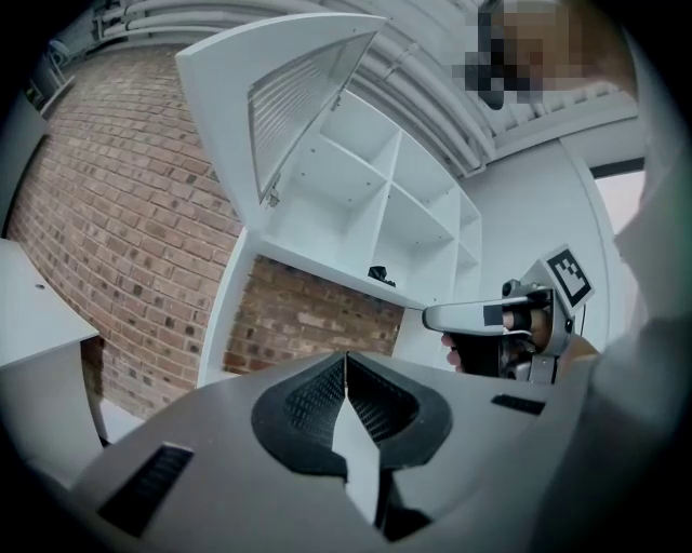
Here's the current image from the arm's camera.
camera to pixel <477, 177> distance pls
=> From where the picture was taken, pixel <477, 177> is about 47.8 inches away.
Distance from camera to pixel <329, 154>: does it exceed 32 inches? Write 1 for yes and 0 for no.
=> 0
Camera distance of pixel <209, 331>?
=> From where the picture was taken, pixel <209, 331> is about 10.0 inches away.
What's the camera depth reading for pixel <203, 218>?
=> The camera sees pixel <203, 218> at a depth of 18.9 inches.
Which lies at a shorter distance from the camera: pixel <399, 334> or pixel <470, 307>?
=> In the depth comparison of pixel <399, 334> and pixel <470, 307>, the closer one is pixel <470, 307>.
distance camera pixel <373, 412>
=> The photo places pixel <373, 412> at a depth of 3.1 inches.
